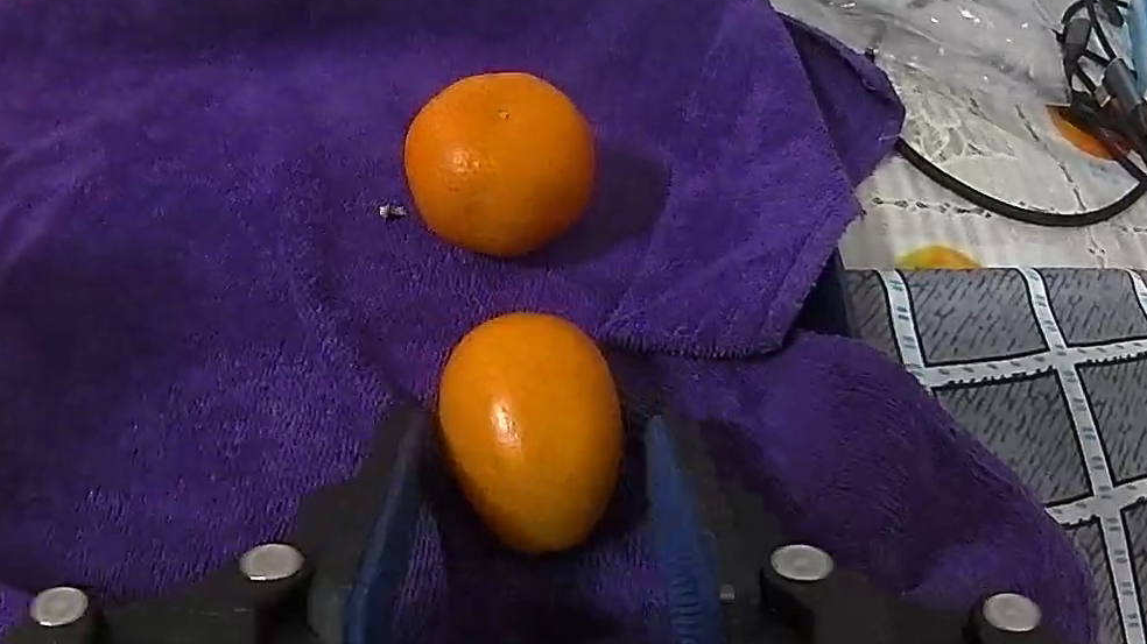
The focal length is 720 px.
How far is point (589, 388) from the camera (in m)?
0.11
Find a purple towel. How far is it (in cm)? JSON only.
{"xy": [148, 335], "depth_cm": 15.0}
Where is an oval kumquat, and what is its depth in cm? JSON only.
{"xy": [530, 430], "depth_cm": 10.5}
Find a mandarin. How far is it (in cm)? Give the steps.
Pixel: (501, 162)
Edges: (402, 165), (596, 165)
Apparent span = 596 - 402 = 194 px
True span ≈ 4.2 cm
Depth = focal length * true span / apparent span = 720 * 4.2 / 194 = 15.6 cm
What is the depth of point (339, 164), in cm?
18.8
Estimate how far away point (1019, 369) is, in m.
0.14
